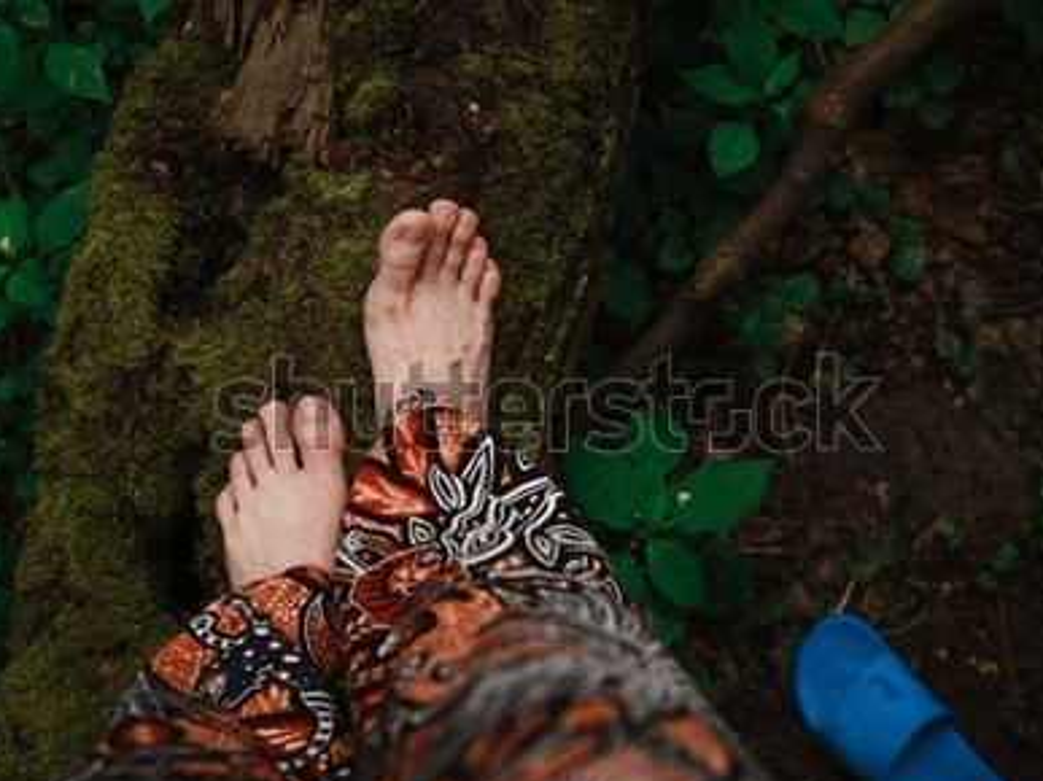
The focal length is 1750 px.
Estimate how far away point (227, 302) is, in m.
1.28
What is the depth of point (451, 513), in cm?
123.5
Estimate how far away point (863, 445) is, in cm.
157.3
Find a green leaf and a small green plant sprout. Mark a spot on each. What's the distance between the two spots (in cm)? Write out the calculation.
Green leaf: at (718, 494), depth ≈ 136.6 cm
Small green plant sprout: at (667, 518), depth ≈ 137.0 cm
Offset across the image ≈ 4.4 cm
Depth offset = 137.0 − 136.6 = 0.4 cm
Distance = √(offset across the image² + depth offset²) = √(4.4² + 0.4²) = 4.4 cm
